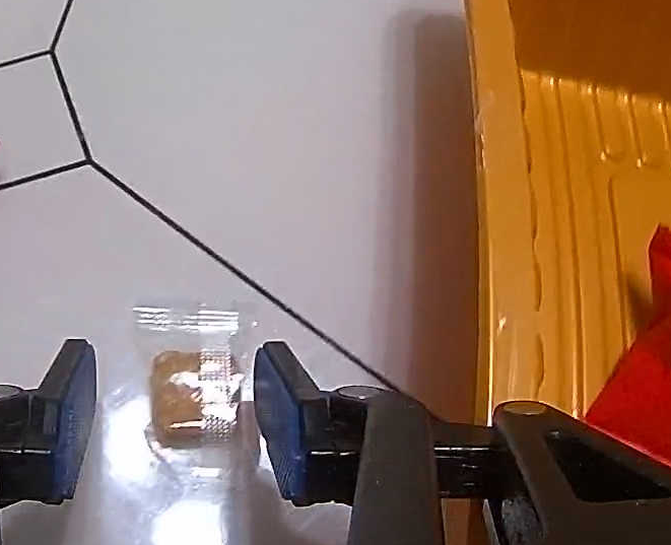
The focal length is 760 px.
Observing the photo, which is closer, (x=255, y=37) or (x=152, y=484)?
(x=152, y=484)

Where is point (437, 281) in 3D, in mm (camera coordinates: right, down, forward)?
(30, 3, 221)

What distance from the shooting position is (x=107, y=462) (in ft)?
0.593

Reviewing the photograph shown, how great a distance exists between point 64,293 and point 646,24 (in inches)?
8.25

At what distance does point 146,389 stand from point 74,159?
73 millimetres

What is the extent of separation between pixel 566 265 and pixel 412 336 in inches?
2.20

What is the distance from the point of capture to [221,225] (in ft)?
0.701

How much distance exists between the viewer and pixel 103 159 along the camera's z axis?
21.5 centimetres

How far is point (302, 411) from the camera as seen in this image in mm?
105

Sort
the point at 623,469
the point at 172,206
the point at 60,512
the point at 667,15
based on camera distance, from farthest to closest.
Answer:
the point at 667,15 → the point at 172,206 → the point at 60,512 → the point at 623,469

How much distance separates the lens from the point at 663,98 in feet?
0.870

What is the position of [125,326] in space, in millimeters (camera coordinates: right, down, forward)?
(-55, 15, 196)

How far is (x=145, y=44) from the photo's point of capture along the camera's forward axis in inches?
9.26

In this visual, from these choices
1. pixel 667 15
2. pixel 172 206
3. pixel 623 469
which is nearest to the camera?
pixel 623 469

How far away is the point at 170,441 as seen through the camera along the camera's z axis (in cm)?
18.4

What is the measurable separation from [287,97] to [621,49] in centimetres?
12.2

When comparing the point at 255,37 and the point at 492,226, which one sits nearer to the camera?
the point at 492,226

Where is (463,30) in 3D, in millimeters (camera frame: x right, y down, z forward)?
(49, -86, 266)

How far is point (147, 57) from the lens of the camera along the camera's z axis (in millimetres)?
233

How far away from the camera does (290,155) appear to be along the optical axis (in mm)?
228

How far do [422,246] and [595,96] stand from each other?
0.312ft

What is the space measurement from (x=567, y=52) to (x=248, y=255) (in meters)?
0.136

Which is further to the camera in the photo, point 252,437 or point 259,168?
point 259,168
